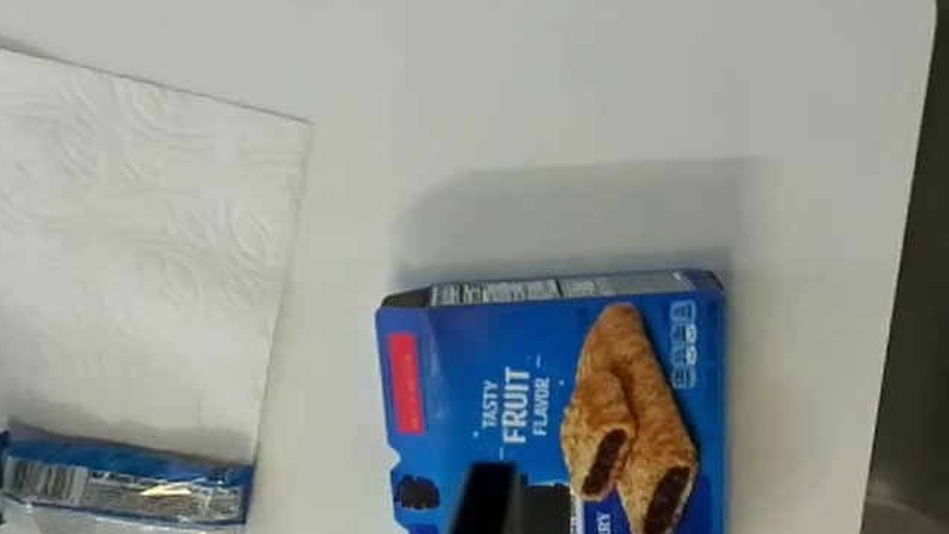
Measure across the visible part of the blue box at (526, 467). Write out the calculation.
True size ≈ 16.9 cm
Opposite edges: (390, 476), (726, 454)
Size in the image = √((726 − 390)² + (476 − 454)²) = 337 px
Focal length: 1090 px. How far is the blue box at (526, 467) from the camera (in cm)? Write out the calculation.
Depth = focal length × true size / size in the image = 1090 × 16.9 / 337 = 54.7 cm
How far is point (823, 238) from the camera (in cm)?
56.4
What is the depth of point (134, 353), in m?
0.538
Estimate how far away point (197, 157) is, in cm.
51.0
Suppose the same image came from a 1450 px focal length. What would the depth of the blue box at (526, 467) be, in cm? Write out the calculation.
Depth = focal length × true size / size in the image = 1450 × 16.9 / 337 = 72.7 cm
